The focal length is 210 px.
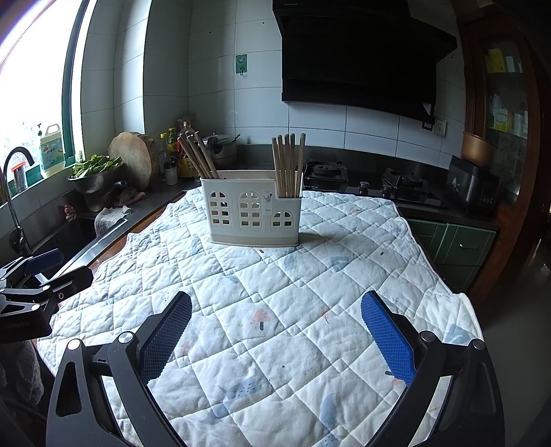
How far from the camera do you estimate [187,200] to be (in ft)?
2.174

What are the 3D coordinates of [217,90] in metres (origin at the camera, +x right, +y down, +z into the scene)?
(-0.347, -0.885, 1.051)

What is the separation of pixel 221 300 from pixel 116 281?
0.231 m

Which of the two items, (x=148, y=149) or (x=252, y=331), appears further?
(x=148, y=149)

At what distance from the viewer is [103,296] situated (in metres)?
0.286

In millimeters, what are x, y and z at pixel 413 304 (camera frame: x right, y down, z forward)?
(230, 116, 282)

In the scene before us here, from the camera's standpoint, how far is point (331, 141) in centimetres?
111.1

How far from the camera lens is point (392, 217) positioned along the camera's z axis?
0.554 meters

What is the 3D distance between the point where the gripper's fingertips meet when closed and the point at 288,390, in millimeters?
150

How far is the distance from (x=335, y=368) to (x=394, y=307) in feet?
0.473

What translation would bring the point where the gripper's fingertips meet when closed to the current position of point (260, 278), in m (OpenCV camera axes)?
(-0.024, 0.038, 0.222)

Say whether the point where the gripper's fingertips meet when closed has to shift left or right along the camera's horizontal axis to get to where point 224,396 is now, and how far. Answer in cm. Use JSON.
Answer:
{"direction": "left", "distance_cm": 5.6}

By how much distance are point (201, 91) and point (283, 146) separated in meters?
1.196

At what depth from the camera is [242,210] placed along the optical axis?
39.7cm

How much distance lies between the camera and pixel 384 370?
19.5 centimetres

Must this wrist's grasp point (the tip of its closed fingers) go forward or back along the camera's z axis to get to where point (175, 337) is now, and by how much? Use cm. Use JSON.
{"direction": "back", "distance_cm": 5.1}

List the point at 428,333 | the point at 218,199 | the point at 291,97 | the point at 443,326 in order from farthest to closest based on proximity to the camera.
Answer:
1. the point at 291,97
2. the point at 218,199
3. the point at 443,326
4. the point at 428,333

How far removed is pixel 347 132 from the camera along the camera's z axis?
1.061 metres

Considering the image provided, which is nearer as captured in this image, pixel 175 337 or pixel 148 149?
pixel 175 337

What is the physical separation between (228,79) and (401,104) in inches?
39.58

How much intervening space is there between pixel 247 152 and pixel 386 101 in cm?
86.5

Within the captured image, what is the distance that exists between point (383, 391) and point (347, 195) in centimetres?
63.0

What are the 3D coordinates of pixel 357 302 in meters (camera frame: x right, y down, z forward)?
(0.129, 0.106, 0.302)

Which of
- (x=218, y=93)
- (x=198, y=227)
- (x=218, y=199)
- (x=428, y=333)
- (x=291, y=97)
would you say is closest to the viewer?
(x=428, y=333)

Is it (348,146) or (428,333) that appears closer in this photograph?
(428,333)

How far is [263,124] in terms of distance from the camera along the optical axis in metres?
1.130

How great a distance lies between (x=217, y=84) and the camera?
3.382 feet
